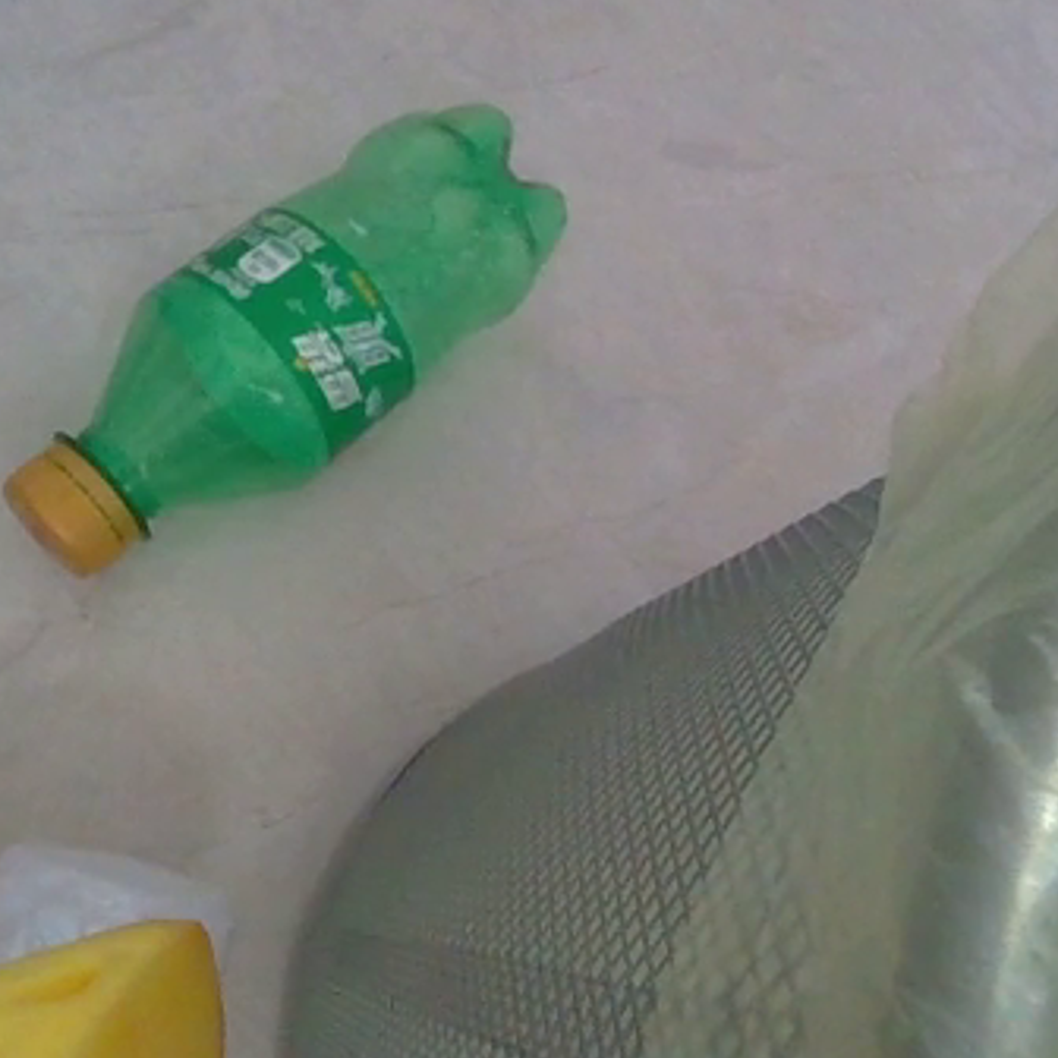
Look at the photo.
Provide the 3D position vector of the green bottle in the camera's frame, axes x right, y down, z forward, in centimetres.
[-6.5, -4.2, 28.8]
